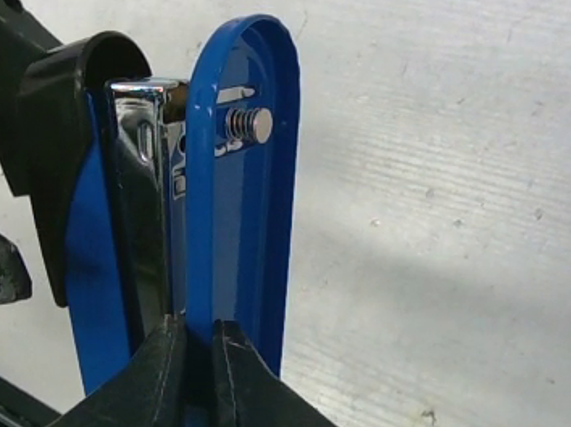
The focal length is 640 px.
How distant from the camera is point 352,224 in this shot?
0.36 m

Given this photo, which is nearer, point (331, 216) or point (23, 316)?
point (331, 216)

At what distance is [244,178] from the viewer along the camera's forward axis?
152mm

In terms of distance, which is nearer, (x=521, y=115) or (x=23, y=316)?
(x=521, y=115)

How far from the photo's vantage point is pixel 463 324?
335 mm

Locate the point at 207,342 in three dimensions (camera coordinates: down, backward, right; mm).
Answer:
(26, -127, -16)

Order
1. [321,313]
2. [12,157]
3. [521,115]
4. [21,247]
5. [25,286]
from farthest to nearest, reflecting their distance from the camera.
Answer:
[21,247]
[321,313]
[521,115]
[12,157]
[25,286]

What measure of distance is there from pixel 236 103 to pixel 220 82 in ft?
0.06

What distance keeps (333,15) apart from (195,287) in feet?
0.95

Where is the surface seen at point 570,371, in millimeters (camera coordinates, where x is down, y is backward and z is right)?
(76, -316, 136)

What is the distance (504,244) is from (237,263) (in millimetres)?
211

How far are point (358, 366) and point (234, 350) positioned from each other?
0.25 m

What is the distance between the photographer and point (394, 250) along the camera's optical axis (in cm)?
35.2

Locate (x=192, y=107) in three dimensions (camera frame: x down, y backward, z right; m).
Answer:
(-0.020, -0.118, -0.017)

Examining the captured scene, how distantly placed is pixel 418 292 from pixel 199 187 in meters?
0.25

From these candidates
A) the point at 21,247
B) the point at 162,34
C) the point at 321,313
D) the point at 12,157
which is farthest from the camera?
the point at 21,247

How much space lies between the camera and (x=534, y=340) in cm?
32.3

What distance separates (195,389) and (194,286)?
2.3 centimetres

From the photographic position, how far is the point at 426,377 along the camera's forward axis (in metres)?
0.34

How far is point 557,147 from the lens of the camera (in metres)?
0.33

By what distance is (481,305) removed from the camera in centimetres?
33.3

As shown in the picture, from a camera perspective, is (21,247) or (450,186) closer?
(450,186)

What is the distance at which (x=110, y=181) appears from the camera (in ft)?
0.47
